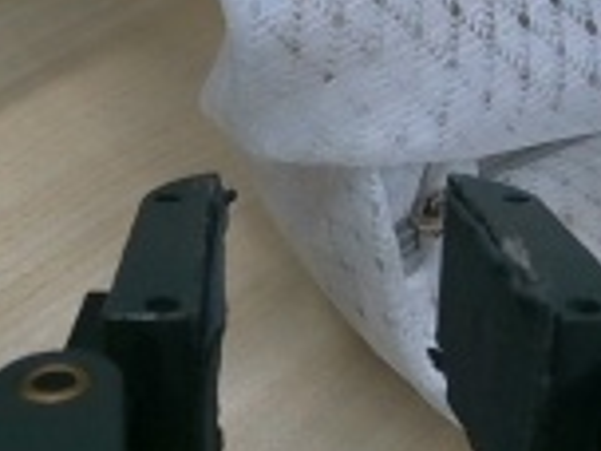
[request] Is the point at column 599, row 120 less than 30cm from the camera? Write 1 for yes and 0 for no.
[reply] 1
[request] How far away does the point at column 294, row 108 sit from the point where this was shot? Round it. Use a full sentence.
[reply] From the viewpoint of this photo, the point at column 294, row 108 is 12cm away.
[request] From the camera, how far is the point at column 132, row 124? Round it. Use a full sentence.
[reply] The camera's distance to the point at column 132, row 124 comes out to 17cm.
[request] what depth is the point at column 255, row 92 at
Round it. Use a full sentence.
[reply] Along the camera's viewing axis, the point at column 255, row 92 is 12cm out.
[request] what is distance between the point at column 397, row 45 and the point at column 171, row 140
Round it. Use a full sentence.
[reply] distance from the point at column 397, row 45 to the point at column 171, row 140 is roughly 6cm
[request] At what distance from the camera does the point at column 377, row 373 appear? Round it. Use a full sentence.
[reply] The distance from the camera to the point at column 377, row 373 is 15cm.
